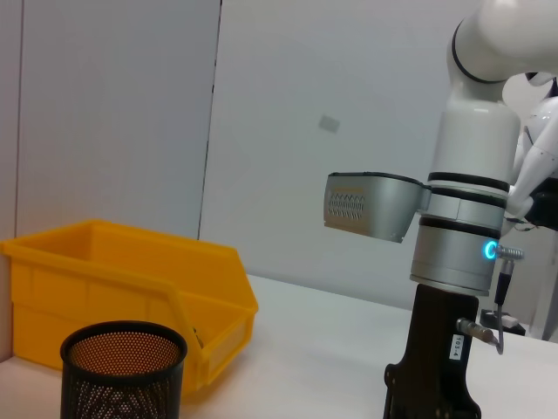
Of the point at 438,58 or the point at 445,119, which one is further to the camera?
the point at 438,58

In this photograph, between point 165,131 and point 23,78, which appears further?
point 165,131

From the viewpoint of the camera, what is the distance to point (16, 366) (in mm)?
517

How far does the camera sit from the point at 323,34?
2.612ft

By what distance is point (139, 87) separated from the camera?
0.670 m

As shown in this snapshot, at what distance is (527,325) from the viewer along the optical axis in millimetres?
2283

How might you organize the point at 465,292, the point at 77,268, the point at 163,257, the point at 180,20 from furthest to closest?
the point at 180,20, the point at 163,257, the point at 77,268, the point at 465,292

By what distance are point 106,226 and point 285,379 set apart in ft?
0.864

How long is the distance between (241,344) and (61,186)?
252 mm

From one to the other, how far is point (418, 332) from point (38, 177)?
0.385 metres

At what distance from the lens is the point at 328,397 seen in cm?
53.2

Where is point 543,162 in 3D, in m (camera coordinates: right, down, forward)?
(0.893, -0.162, 1.771)

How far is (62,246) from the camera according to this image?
56.7cm

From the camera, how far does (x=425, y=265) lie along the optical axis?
40.8 centimetres

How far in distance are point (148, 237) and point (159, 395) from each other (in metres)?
0.276

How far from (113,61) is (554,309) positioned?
185.8 centimetres

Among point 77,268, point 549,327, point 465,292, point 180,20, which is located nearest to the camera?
point 465,292

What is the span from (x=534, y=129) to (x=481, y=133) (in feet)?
5.427

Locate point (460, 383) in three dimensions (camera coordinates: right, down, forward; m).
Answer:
(0.140, 0.129, 0.402)

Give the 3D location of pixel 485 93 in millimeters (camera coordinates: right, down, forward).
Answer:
(163, -91, 412)

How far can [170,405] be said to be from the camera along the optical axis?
357 millimetres

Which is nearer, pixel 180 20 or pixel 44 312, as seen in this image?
pixel 44 312

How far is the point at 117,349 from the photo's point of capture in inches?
15.64
